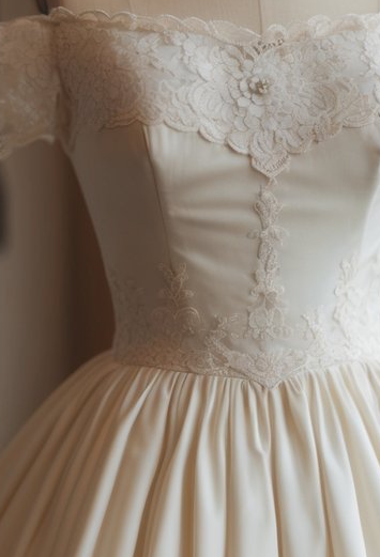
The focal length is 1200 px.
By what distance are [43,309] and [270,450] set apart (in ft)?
5.36

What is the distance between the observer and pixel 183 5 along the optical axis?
1.45 metres

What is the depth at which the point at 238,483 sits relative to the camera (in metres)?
1.32

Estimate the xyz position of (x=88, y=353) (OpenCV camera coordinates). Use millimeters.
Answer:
(-248, 183, 2963)

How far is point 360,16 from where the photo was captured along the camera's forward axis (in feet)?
4.58

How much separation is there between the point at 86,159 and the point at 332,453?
0.46m

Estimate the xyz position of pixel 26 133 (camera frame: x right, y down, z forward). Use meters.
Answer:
(-0.20, -0.18, 1.49)

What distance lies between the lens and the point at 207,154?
1.37m

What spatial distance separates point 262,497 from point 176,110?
0.44 m

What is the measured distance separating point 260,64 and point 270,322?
0.99 feet

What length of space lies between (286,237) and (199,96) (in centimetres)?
19

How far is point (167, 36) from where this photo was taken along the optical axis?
4.52 ft

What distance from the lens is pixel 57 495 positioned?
4.73 feet

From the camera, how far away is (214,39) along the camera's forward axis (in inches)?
54.3

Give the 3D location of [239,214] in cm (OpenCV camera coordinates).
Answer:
(6, -7, 138)

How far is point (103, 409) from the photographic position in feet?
4.76

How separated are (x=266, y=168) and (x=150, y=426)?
0.32 metres

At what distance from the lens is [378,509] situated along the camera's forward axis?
1329mm
